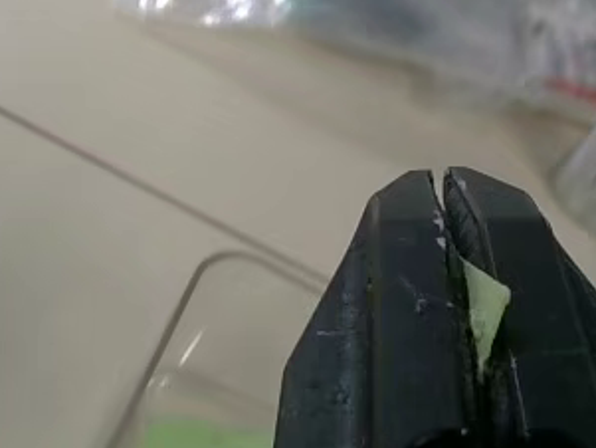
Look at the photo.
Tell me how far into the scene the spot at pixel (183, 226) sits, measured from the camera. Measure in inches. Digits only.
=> 10.8
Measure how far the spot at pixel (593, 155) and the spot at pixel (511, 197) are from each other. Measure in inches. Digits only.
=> 11.9
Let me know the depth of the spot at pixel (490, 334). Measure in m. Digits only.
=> 0.066
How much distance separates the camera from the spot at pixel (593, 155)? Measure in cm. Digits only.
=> 35.9
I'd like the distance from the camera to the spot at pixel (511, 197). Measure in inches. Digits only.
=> 3.2
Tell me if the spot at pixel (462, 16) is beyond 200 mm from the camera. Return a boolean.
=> True
